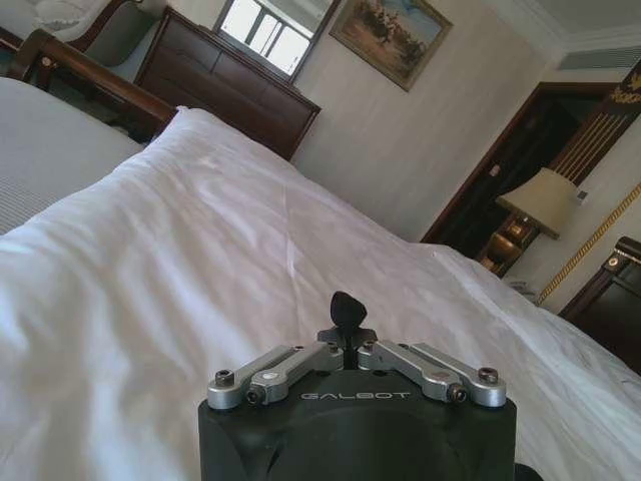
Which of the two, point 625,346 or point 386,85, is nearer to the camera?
point 625,346

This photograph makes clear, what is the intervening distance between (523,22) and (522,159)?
111.2cm

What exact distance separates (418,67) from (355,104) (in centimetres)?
59.5

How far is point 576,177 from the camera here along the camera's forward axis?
256.7cm

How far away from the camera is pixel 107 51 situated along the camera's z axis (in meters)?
2.488

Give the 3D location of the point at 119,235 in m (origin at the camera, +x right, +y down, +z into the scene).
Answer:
(-0.219, -0.009, 0.424)

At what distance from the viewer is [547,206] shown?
229.8cm

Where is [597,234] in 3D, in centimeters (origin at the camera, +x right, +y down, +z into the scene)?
(157.8, -5.6, 224.6)

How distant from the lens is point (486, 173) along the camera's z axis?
11.658ft

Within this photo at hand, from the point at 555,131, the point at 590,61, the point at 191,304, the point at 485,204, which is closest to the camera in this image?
the point at 191,304

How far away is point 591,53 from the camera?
3.020 metres

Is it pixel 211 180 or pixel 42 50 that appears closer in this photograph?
pixel 211 180

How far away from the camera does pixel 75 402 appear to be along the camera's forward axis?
0.236 m

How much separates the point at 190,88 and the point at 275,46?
0.799 m

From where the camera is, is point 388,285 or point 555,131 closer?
point 388,285

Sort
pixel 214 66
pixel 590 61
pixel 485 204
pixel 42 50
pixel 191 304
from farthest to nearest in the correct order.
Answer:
1. pixel 485 204
2. pixel 590 61
3. pixel 214 66
4. pixel 42 50
5. pixel 191 304

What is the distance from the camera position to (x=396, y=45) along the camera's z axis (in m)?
3.155

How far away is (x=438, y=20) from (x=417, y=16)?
180mm

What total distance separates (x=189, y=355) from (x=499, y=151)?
145.60 inches

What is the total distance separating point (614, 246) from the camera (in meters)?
2.124

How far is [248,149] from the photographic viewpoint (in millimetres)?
1198

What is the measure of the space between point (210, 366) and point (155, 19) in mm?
2998

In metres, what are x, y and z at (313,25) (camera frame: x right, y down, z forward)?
(-0.063, -1.674, 2.999)
